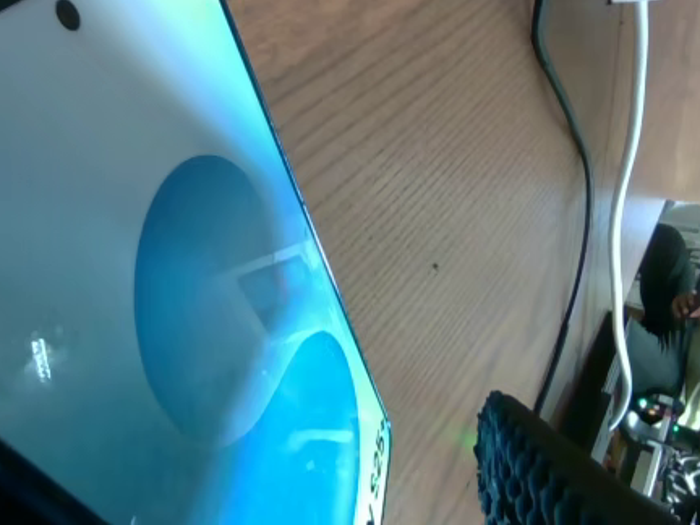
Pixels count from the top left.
in gripper frame, up/down to the phone at (65, 260) (meters)? Use signs: + is down.
=> -0.039
In which direction and by how much should the end effector translate sideways to align with the phone at (65, 260) (meters)? Positive means left.
=> +0.033
